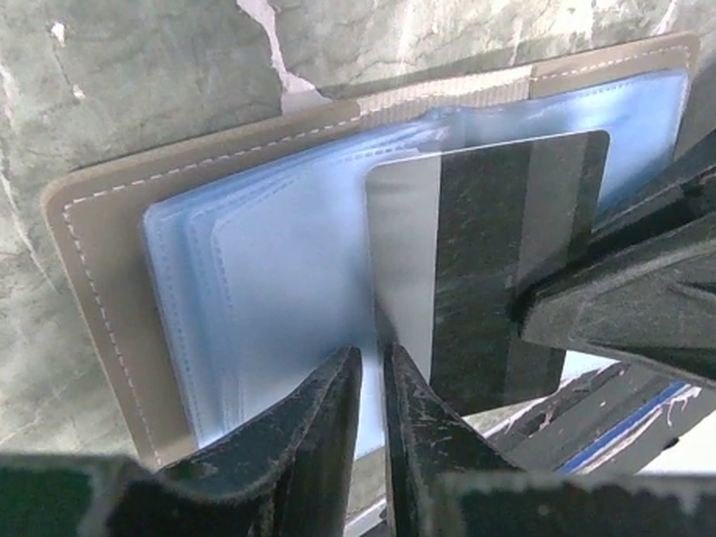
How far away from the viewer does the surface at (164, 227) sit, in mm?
About 108 mm
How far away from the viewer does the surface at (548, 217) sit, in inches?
About 5.6 in
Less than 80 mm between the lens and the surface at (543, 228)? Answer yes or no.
No
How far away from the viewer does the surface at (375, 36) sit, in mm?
About 118 mm
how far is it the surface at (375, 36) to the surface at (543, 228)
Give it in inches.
About 2.3 in
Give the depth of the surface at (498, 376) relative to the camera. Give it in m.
About 0.167 m
